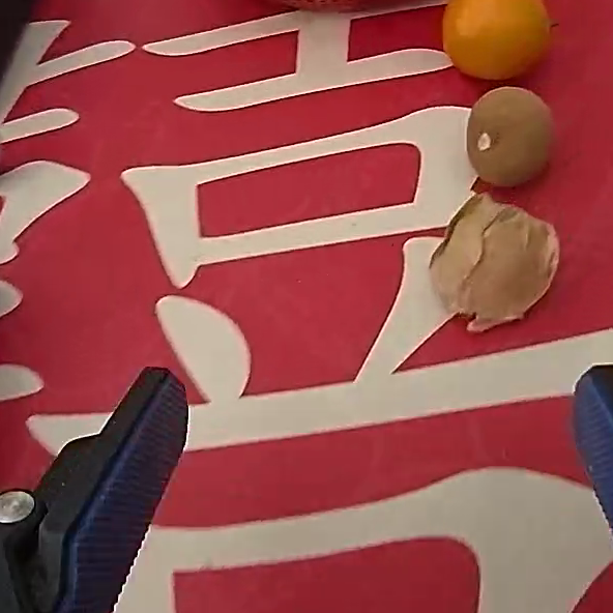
is the kiwi at pixel [511, 124] over 1 centimeter wide
Answer:
yes
What's the camera's distance to the small orange at pixel [494, 26] (centimeters)?
Answer:
Close to 18.8 centimeters.
